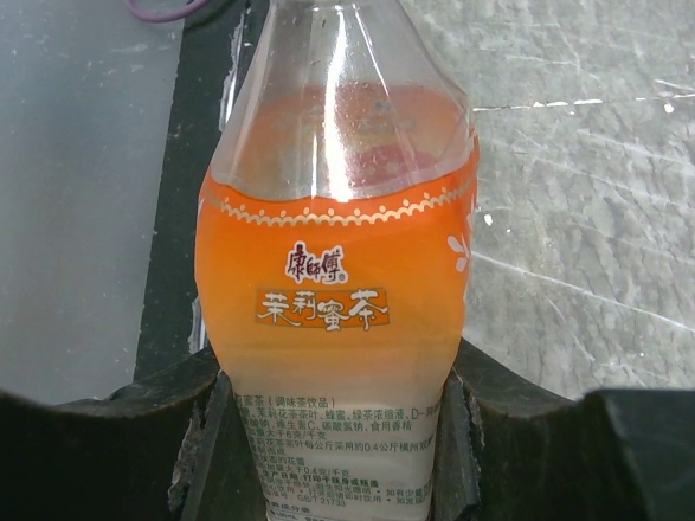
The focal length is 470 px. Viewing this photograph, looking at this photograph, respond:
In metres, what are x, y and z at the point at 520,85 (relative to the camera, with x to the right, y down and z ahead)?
(0.125, -0.127, 0.329)

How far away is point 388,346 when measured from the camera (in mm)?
79

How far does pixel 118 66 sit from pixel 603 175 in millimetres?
408

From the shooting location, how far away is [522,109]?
1.064 ft

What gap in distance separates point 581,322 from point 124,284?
326 millimetres

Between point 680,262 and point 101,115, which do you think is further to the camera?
point 101,115

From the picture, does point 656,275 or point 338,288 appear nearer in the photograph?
point 338,288

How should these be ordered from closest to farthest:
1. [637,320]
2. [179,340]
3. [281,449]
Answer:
1. [281,449]
2. [637,320]
3. [179,340]

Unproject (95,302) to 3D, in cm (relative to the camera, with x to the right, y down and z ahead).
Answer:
(-19.4, 3.2, 36.4)

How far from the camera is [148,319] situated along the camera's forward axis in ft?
1.145

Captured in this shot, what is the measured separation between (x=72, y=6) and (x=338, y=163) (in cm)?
50.5

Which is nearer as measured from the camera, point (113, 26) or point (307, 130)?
point (307, 130)

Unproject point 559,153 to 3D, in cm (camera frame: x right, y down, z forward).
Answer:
(14.5, -7.3, 31.1)

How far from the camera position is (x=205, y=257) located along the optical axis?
8.8 cm

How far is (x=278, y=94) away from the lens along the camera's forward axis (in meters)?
0.089

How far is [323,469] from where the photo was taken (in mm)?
94

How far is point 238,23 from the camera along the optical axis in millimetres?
396

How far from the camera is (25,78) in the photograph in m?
0.440

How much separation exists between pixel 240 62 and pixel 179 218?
0.140 m

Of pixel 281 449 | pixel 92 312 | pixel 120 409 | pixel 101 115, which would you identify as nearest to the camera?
pixel 120 409

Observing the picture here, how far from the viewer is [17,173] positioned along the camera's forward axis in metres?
0.414

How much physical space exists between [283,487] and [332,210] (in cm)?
6.2

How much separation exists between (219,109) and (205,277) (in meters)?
0.326
